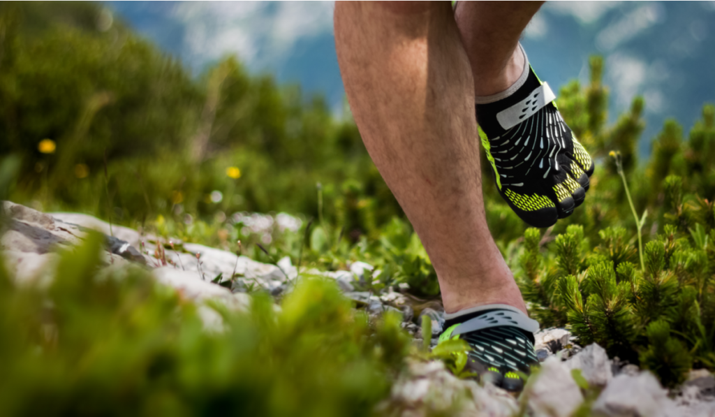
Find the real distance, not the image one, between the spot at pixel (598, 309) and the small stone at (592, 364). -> The small stone at (592, 364) lies at a distance from the spot at pixel (598, 309) of about 3.3 in.
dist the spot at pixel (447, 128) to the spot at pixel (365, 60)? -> The vector from the spot at pixel (447, 128) to the spot at pixel (365, 60) has a length of 4.7 in.
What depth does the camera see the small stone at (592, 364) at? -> The small stone at (592, 364) appears at a camera distance of 21.4 in.
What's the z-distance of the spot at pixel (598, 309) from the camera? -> Relative to the camera, the spot at pixel (598, 309) sits at a depth of 23.7 in.
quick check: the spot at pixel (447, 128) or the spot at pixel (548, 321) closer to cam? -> Of the spot at pixel (548, 321) and the spot at pixel (447, 128), the one nearer the lens is the spot at pixel (447, 128).
